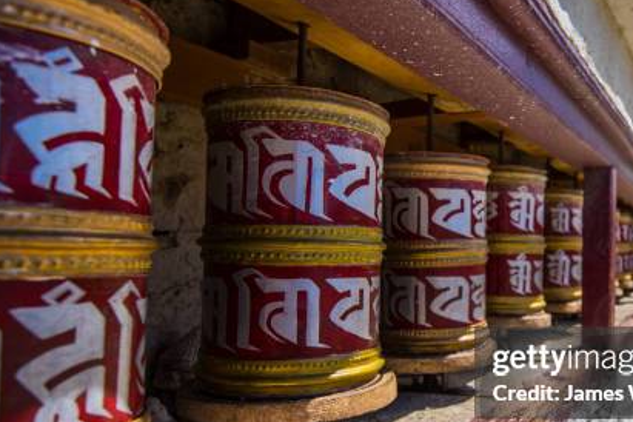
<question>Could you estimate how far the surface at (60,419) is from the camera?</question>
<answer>50 centimeters</answer>
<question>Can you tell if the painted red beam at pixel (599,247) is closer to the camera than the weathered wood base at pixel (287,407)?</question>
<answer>no</answer>
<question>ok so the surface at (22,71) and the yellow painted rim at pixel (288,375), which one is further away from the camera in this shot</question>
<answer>the yellow painted rim at pixel (288,375)</answer>
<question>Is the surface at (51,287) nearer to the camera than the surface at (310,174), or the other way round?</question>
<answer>the surface at (51,287)</answer>
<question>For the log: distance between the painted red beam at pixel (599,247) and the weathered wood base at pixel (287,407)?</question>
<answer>110 centimeters</answer>
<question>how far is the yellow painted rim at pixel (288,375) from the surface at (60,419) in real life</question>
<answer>28 centimeters</answer>
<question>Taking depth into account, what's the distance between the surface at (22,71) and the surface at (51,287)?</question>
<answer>15 centimeters</answer>
